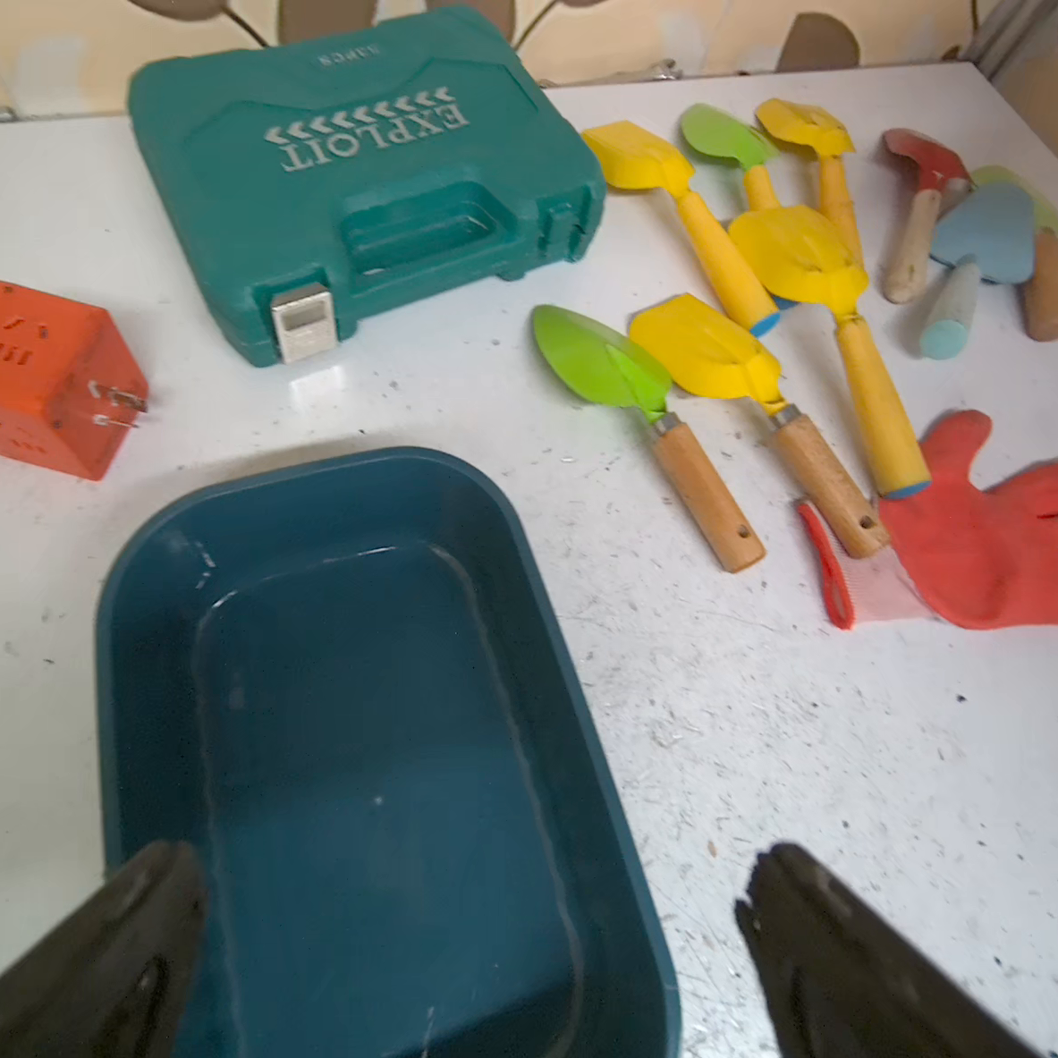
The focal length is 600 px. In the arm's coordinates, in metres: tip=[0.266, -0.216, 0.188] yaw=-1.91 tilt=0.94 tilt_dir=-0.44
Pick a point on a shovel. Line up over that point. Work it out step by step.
Shovel: pixel (599, 363)
Going straight down, the gripper lands at: (415, 863)
Error right in the picture ≈ 0.093 m
Error up in the picture ≈ 0.241 m
Picture right, in the arm's axes = (cos(yaw), sin(yaw)) = (cos(-1.91), sin(-1.91)) = (-0.333, -0.943)
Picture up, in the arm's axes = (-sin(yaw), cos(yaw)) = (0.943, -0.333)
Move = error right × picture right + error up × picture up = 0.093 × (-0.333, -0.943) + 0.241 × (0.943, -0.333) = (0.196, -0.168) m
New position = tip + move = (0.266, -0.216) + (0.196, -0.168) = (0.462, -0.384) m
Length of the move = √(0.196² + (-0.168)²) = 0.258 m
Already lined up (within 0.02 m)? 0.258 ≥ 0.02, so no
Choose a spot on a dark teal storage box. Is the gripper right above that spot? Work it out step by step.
Dark teal storage box: pixel (373, 165)
Going straight down, the gripper lands at: (415, 863)
Error right in the picture ≈ -0.043 m
Error up in the picture ≈ 0.334 m
Picture right, in the arm's axes = (cos(yaw), sin(yaw)) = (cos(-1.91), sin(-1.91)) = (-0.333, -0.943)
Picture up, in the arm's axes = (-sin(yaw), cos(yaw)) = (0.943, -0.333)
Move = error right × picture right + error up × picture up = -0.043 × (-0.333, -0.943) + 0.334 × (0.943, -0.333) = (0.329, -0.071) m
New position = tip + move = (0.266, -0.216) + (0.329, -0.071) = (0.595, -0.287) m
Length of the move = √(0.329² + (-0.071)²) = 0.337 m
Lined up (within 0.02 m)? 0.337 ≥ 0.02, so no
